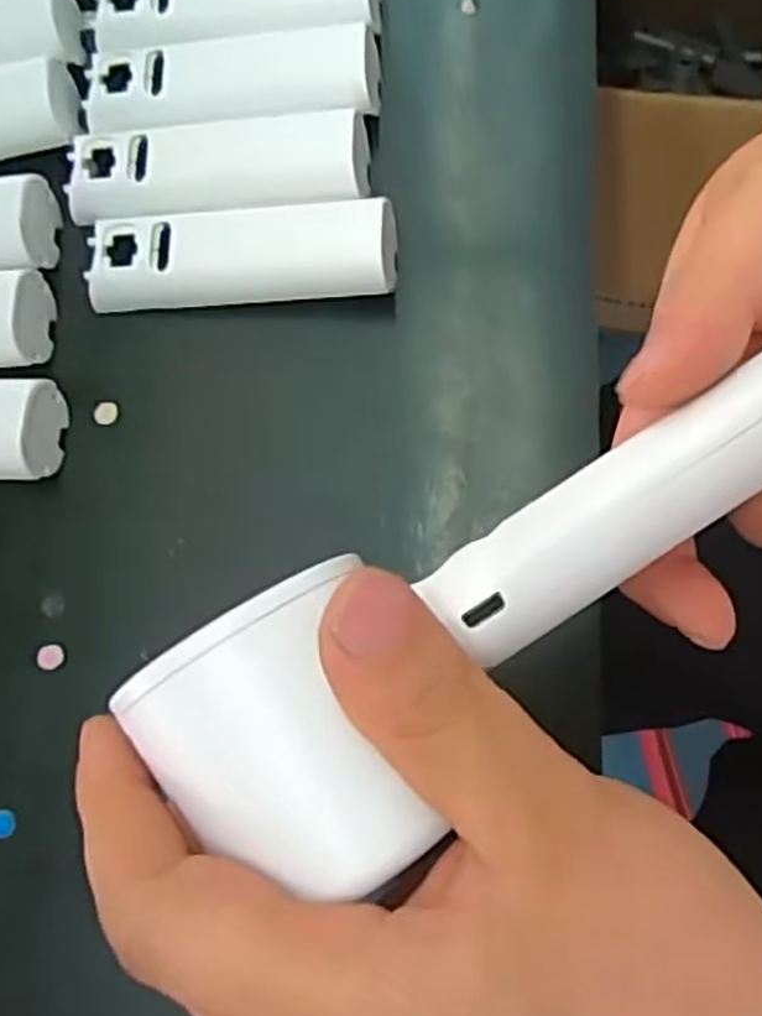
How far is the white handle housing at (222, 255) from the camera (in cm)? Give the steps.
Edge pixels: (85, 273), (396, 245)
True span ≈ 10.6 cm
Span in the image = sqrt((396 - 85)^2 + (273 - 245)^2) = 312 px
Focal length ≈ 880 px
Depth = focal length * true span / span in the image = 880 * 10.6 / 312 = 29.9 cm
